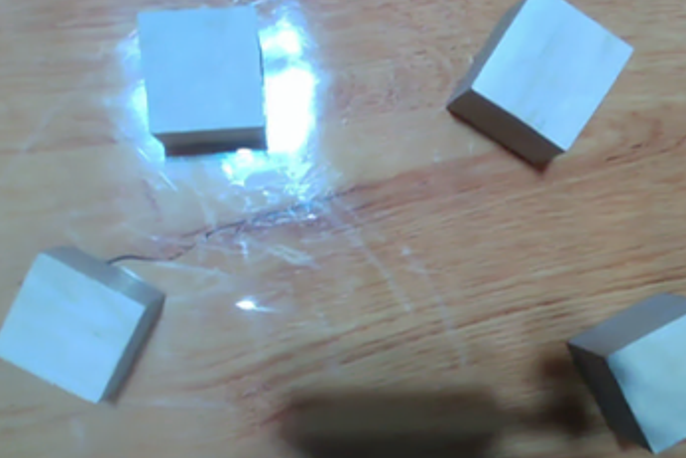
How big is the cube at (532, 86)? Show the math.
Actual span ≈ 6.3 cm
Opposite edges: (497, 140), (582, 13)
Span in pixels = √((582 − 497)² + (140 − 13)²) = 153 px
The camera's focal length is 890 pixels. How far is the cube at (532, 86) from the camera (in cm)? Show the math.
Depth = focal length × actual span / span in pixels = 890 × 6.3 / 153 = 36.6 cm
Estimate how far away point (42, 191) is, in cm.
41.8
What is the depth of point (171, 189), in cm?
42.0
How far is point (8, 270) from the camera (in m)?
0.421
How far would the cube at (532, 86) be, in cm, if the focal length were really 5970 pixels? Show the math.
Depth = focal length × actual span / span in pixels = 5970 × 6.3 / 153 = 245.8 cm
